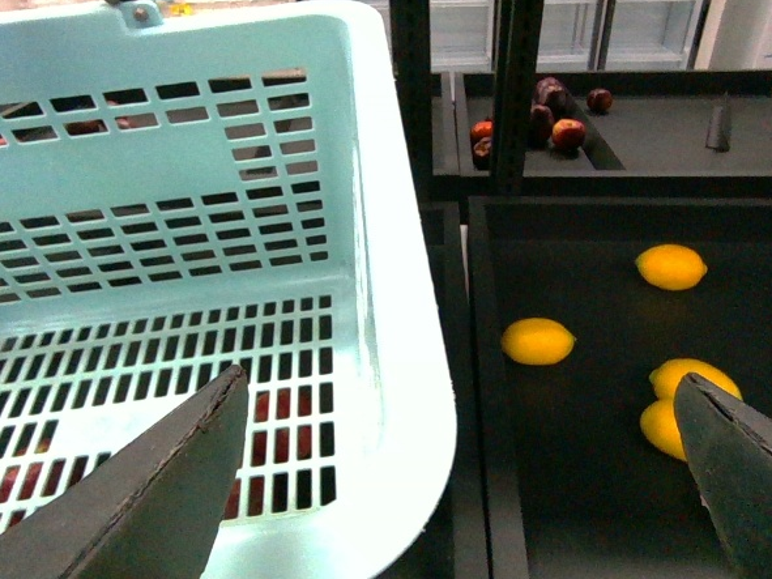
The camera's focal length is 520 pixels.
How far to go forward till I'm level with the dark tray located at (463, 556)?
Roughly 15.6 cm
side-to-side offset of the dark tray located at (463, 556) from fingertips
Right 2.5 cm
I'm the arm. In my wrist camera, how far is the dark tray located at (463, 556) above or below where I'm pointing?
Down 31.5 cm
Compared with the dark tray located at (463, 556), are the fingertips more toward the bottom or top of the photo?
Top
